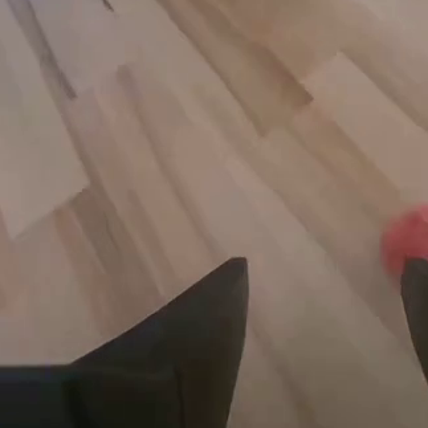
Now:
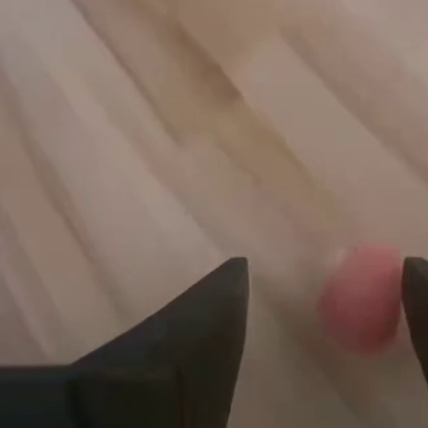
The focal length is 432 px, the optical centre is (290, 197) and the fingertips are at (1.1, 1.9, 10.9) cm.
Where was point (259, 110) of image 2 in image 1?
[328, 111]
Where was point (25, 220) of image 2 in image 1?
[148, 196]
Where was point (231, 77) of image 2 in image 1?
[305, 86]
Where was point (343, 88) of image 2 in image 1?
[396, 92]
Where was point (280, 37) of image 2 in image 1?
[344, 54]
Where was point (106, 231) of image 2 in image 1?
[209, 203]
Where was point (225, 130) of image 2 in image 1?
[301, 126]
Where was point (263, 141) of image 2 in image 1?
[330, 134]
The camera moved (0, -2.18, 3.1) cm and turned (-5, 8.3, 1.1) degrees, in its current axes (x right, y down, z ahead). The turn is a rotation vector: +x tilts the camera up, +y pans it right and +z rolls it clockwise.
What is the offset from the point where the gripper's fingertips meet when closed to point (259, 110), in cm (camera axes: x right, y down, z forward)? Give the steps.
In image 1: (328, 111)
Lens distortion: small
Without the rotation = (328, 111) rotated by (5, -8.3, -1.1) degrees = (263, 71)
Shift in y = 71 − 110 = -39 px
Pixels from centre = 71 − 197 = -126 px
Depth = (focal length × move down − pixels from centre × move ahead) / shift = (432 × (-2.18) − (-126) × 3.1) / (-39) = (-941.76 − (-390.6)) / (-39) = -551.16 / (-39) = 14.1 cm
Right of the camera = (x − centre x) × depth / focal length = (259 − 290) × 14.1 / 432 = -1.0 cm
Down from the camera = (y − centre y) × depth / focal length = (110 − 197) × 14.1 / 432 = -2.8 cm
Offset = (right, down, depth) − fingertips = (-1.0, -2.8, 14.1) − (1.1, 1.9, 10.9) = (-2.1, -4.7, 3.2) cm
Would closing now pinch that exact spot? no
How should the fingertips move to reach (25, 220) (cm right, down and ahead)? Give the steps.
In image 1: (148, 196)
Lens distortion: small
Without the rotation = (148, 196) rotated by (5, -8.3, -1.1) degrees = (74, 160)
Shift in y = 160 − 220 = -60 px
Pixels from centre = 160 − 197 = -37 px
Depth = (focal length × move down − pixels from centre × move ahead) / shift = (432 × (-2.18) − (-37) × 3.1) / (-60) = (-941.76 − (-114.7)) / (-60) = -827.06 / (-60) = 13.8 cm
Right of the camera = (x − centre x) × depth / focal length = (25 − 290) × 13.8 / 432 = -8.5 cm
Down from the camera = (y − centre y) × depth / focal length = (220 − 197) × 13.8 / 432 = 0.7 cm
Offset = (right, down, depth) − fingertips = (-8.5, 0.7, 13.8) − (1.1, 1.9, 10.9) = (-9.6, -1.2, 2.9) cm
Would closing now pinch that exact spot? no
